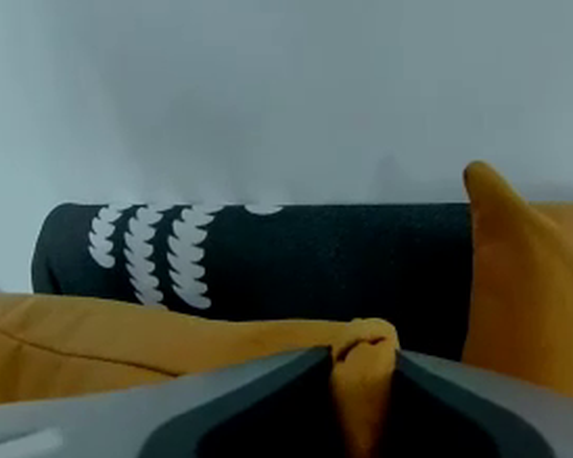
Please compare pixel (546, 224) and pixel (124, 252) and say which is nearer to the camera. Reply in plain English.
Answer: In the depth comparison of pixel (546, 224) and pixel (124, 252), the closer one is pixel (546, 224).
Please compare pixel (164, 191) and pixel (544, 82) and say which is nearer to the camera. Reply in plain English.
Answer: In the depth comparison of pixel (164, 191) and pixel (544, 82), the closer one is pixel (544, 82).
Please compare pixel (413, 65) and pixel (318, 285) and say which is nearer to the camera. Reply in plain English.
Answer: In the depth comparison of pixel (413, 65) and pixel (318, 285), the closer one is pixel (413, 65).
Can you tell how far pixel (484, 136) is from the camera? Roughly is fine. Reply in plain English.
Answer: The z-distance from the camera to pixel (484, 136) is 22 cm.
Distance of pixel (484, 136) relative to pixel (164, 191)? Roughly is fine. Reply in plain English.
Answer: Between pixel (164, 191) and pixel (484, 136), the distance is 35 cm.
